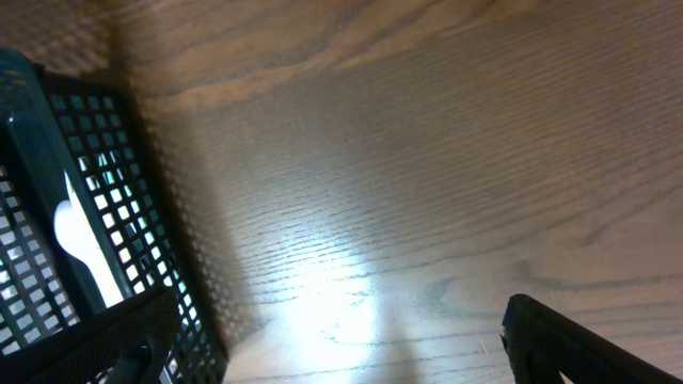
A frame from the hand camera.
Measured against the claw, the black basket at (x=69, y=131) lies left.
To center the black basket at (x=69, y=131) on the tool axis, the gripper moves 15.3cm left and 2.1cm up.
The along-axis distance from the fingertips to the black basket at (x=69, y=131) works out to 11.7cm.
